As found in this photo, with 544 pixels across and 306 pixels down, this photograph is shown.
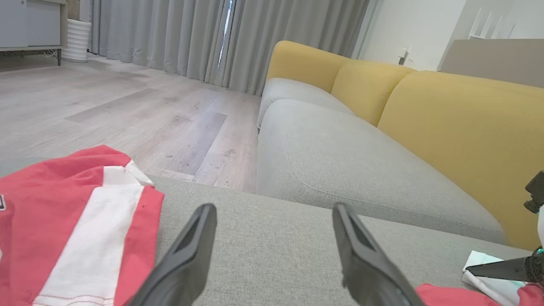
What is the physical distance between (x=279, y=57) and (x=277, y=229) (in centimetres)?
259.3

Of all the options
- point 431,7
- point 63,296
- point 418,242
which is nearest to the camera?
point 63,296

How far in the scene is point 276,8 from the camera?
337.0 cm

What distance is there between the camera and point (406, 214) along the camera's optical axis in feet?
2.023

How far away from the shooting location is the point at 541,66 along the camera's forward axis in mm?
1110

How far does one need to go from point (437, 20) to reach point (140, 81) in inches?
93.34

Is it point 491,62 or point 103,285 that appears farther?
point 491,62

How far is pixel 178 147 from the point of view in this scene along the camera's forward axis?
148.9 cm

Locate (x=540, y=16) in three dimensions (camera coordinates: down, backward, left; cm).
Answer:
(-68.1, -147.1, -133.1)

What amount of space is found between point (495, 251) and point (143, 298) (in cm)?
53.4

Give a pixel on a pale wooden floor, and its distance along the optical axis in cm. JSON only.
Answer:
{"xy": [68, 109], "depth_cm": 158.3}

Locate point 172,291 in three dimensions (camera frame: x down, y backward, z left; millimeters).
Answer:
(33, -67, 24)

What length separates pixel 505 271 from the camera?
0.294m

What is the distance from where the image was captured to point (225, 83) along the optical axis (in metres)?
3.593

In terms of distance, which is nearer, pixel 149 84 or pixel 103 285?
pixel 103 285

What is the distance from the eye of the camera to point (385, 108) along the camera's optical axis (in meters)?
1.634

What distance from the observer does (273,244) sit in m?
0.299

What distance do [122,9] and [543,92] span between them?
145.75 inches
